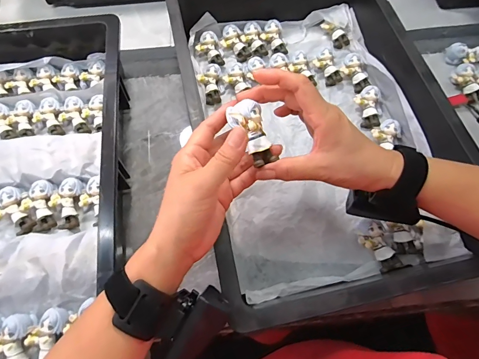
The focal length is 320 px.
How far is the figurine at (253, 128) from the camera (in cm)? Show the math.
Endpoints: (239, 102), (263, 166)
Physical size ≈ 6.2 cm
Size in pixels = √((263 − 239)² + (166 − 102)²) = 68 px
Distance from the camera = focal length × physical size ÷ size in pixels = 320 × 6.2 ÷ 68 = 29.2 cm
